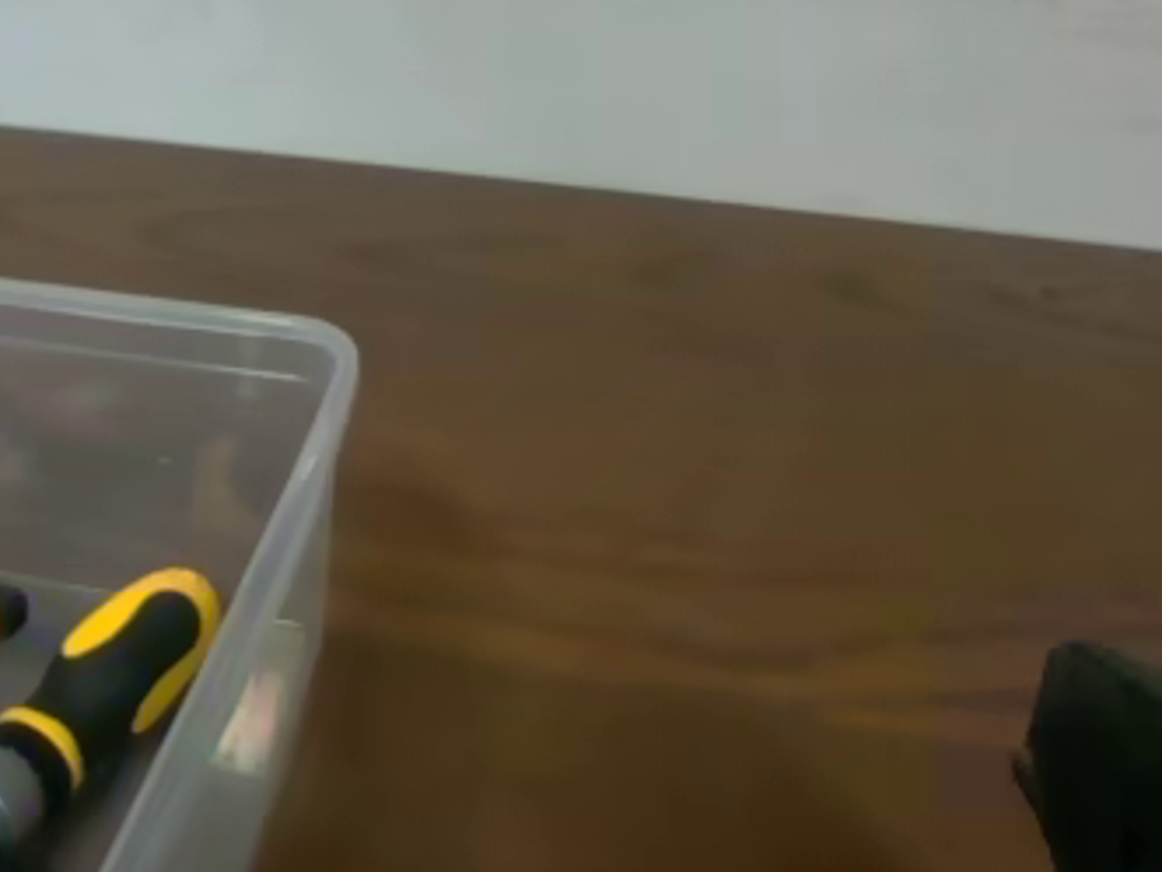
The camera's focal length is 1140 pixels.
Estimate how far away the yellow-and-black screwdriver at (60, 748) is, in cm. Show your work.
True size ≈ 2.3 cm
Opposite edges: (17, 705), (87, 775)
Size in pixels = √((87 − 17)² + (775 − 705)²) = 99 px
Depth = focal length × true size / size in pixels = 1140 × 2.3 / 99 = 26.5 cm
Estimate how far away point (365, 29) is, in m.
0.60
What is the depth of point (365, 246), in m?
0.54
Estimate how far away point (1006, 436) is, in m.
0.43
